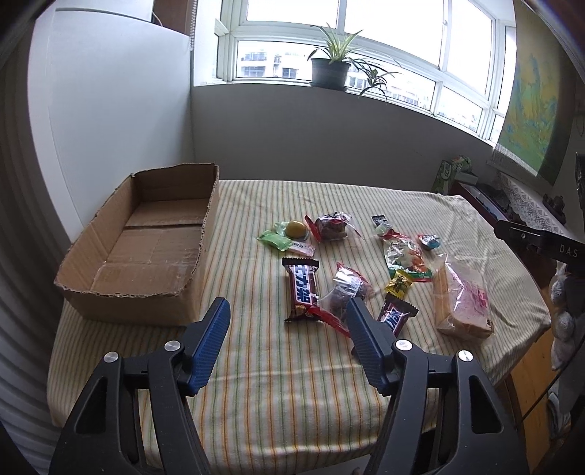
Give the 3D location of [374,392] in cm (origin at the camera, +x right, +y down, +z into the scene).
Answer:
(7.8, 13.6, 15.8)

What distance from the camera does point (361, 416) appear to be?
14.1cm

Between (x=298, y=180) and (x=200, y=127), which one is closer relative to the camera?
(x=200, y=127)

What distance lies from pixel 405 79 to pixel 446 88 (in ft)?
1.440

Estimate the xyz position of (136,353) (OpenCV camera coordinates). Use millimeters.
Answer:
(-147, 109, 162)

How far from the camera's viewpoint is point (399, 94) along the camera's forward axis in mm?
1315

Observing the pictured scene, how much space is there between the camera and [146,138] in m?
0.404

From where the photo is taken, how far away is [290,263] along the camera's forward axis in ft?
0.850

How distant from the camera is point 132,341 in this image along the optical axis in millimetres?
171

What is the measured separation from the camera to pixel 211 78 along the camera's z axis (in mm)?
806

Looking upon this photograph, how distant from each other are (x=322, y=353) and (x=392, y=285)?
0.406ft

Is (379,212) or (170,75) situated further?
(170,75)

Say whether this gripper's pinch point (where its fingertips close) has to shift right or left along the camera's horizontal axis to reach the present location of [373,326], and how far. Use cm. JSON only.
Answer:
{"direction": "right", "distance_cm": 3.6}

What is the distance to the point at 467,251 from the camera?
32.8cm

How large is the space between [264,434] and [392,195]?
0.477 meters

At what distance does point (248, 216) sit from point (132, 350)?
0.826 ft

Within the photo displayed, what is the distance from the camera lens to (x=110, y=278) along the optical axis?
8.52 inches

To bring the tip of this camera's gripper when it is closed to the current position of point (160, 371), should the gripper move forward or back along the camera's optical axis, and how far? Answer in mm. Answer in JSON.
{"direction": "back", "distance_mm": 75}

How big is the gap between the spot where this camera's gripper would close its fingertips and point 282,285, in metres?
0.118

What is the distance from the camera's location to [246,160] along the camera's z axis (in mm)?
823

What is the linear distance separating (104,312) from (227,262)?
16.0cm

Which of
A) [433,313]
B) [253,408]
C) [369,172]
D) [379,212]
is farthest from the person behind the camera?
[369,172]

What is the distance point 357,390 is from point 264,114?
0.820 meters

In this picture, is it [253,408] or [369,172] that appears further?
[369,172]

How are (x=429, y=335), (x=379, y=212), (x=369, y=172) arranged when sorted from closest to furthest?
(x=429, y=335) < (x=379, y=212) < (x=369, y=172)

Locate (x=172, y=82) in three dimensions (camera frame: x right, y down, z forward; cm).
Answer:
(-33.5, -46.3, 46.6)

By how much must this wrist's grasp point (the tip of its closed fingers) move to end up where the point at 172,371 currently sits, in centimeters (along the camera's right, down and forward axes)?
(-3.8, 0.7, -7.3)
